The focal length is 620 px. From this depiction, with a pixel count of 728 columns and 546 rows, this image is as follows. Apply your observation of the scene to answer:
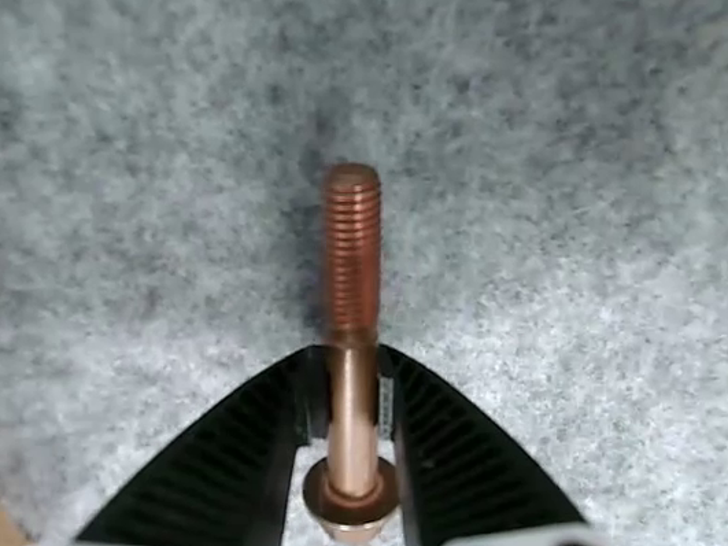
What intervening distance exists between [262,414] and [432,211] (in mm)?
49

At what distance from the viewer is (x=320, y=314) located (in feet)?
0.424

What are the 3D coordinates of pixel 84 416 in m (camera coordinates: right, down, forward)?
(-0.062, 0.032, 0.139)

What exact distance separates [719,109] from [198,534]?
0.109m

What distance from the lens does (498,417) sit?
0.458 feet

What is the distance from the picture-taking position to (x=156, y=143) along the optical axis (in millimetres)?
114

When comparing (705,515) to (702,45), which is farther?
(705,515)

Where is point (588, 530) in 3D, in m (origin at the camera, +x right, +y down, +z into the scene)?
(0.028, 0.032, 0.079)

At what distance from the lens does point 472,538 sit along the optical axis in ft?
0.259

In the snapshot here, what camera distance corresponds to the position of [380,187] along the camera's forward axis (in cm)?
10.6

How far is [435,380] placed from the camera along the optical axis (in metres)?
0.115

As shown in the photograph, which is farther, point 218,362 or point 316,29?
point 218,362

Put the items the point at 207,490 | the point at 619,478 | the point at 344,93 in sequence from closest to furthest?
the point at 207,490 → the point at 344,93 → the point at 619,478

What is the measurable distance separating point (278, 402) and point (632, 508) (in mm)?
94

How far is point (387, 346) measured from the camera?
130mm

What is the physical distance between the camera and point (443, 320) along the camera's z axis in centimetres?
12.9

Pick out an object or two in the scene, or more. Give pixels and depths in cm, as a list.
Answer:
- copper-coloured bolt (351, 257): 10.7 cm

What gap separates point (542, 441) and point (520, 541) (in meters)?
0.069
